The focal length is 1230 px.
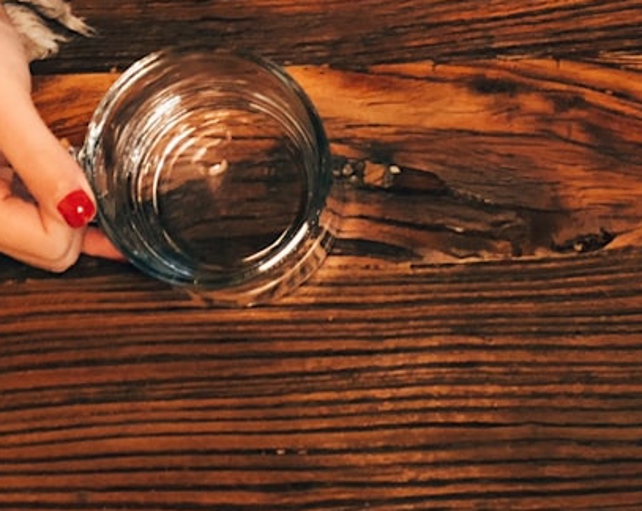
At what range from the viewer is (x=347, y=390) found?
0.62 m

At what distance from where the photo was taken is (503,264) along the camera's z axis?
2.09ft

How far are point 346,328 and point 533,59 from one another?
0.59ft

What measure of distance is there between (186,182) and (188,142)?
0.02 metres

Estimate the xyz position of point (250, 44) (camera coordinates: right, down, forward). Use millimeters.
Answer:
(-39, -115, 669)

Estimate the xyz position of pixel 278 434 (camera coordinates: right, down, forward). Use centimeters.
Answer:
(-2, 9, 62)

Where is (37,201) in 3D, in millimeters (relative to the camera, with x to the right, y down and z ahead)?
(-142, -27, 616)

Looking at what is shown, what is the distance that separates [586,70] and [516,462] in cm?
21

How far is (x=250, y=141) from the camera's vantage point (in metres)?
0.66

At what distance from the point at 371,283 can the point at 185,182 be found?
11cm

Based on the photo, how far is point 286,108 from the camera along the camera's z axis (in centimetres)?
64

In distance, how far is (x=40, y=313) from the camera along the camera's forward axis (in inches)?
25.0

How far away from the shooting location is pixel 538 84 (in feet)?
2.17

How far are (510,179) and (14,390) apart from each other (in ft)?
0.91

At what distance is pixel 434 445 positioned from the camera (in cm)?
62

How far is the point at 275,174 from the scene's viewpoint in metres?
0.65

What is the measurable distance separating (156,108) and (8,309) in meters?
0.13

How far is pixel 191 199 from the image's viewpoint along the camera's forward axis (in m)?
0.65
